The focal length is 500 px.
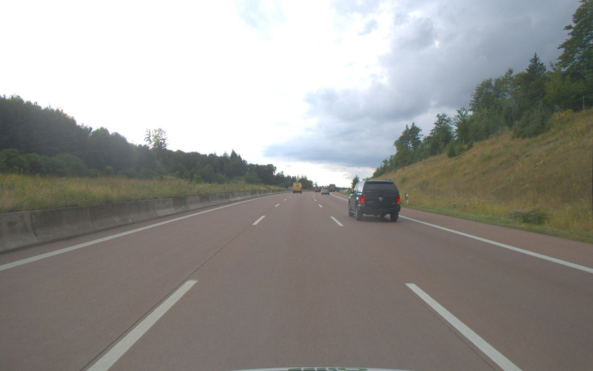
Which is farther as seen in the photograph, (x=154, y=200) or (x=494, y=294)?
(x=154, y=200)

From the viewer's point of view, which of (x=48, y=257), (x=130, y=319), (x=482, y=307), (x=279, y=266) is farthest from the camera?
(x=48, y=257)

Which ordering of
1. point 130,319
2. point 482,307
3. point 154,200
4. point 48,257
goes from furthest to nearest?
point 154,200 > point 48,257 > point 482,307 > point 130,319

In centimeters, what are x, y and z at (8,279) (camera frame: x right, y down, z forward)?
(-464, 146, 790)

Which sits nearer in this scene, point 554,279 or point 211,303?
point 211,303

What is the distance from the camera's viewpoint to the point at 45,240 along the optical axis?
40.8 feet

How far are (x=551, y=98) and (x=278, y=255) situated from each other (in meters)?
44.5

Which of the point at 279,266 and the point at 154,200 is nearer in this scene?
the point at 279,266

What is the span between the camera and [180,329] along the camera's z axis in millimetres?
5293

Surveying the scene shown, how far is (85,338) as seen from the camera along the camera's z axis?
16.3 feet

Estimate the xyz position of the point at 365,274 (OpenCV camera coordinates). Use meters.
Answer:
(1.10, 1.52, 8.63)

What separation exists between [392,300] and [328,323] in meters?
1.45

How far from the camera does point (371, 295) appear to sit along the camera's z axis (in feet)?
23.2

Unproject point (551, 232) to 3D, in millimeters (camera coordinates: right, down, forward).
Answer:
(8711, 1651, 17341)

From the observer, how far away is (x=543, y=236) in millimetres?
16126

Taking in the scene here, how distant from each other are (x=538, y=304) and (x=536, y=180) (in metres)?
29.8

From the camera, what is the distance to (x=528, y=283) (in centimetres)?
806

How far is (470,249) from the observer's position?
1236 cm

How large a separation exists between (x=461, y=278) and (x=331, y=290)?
2464mm

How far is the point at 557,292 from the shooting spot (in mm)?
7442

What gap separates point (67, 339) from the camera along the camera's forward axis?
16.0 feet

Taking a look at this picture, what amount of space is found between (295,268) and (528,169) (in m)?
33.2

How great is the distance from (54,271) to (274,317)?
4.90 m
